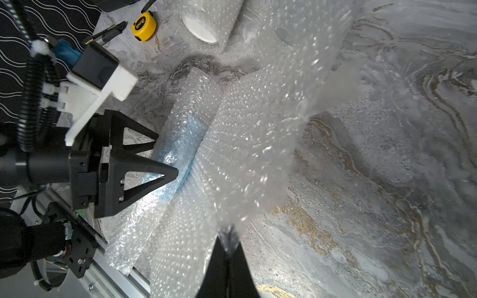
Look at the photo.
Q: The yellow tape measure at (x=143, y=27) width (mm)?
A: 59 mm, roughly.
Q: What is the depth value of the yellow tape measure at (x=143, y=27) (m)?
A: It's roughly 0.380 m from the lens.
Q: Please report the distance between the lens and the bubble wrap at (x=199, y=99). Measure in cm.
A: Maybe 26.5 cm.
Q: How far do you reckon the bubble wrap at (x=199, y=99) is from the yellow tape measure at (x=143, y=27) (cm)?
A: They're about 26.4 cm apart.
